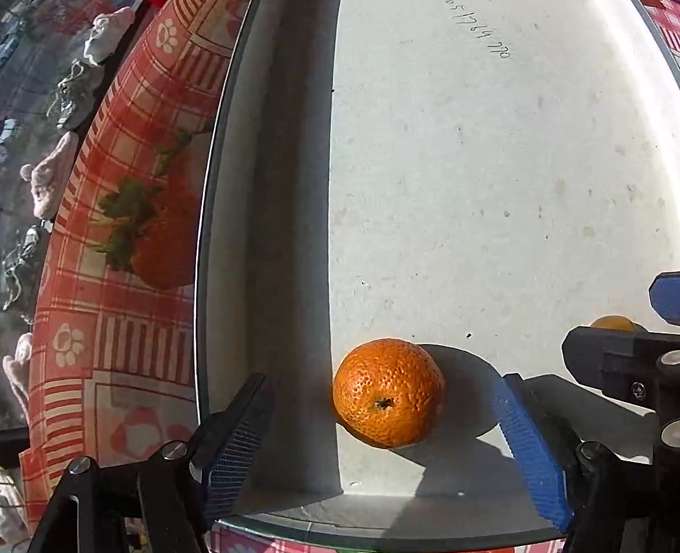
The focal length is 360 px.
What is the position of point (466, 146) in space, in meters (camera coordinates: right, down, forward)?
(0.052, -0.055, 0.137)

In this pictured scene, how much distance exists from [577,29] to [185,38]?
0.217 meters

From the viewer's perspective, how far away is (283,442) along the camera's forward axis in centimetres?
13.5

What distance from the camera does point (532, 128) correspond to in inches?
5.21

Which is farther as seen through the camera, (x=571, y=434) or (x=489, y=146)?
(x=489, y=146)

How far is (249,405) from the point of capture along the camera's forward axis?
0.096 metres

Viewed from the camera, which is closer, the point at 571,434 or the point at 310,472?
the point at 571,434

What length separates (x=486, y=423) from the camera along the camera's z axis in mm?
119

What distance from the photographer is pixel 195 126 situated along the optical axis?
0.159m

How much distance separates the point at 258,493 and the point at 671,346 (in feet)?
0.493

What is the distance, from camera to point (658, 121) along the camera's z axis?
117 mm

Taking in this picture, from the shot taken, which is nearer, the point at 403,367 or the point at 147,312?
the point at 403,367

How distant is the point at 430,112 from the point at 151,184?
131 millimetres

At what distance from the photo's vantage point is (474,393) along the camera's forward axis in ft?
0.401

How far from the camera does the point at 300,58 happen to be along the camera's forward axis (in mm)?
164

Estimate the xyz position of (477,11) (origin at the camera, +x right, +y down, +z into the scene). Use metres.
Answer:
(0.071, -0.149, 0.148)

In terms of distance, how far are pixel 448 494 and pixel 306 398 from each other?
0.226ft

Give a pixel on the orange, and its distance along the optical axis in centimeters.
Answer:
(388, 392), 10.1 centimeters
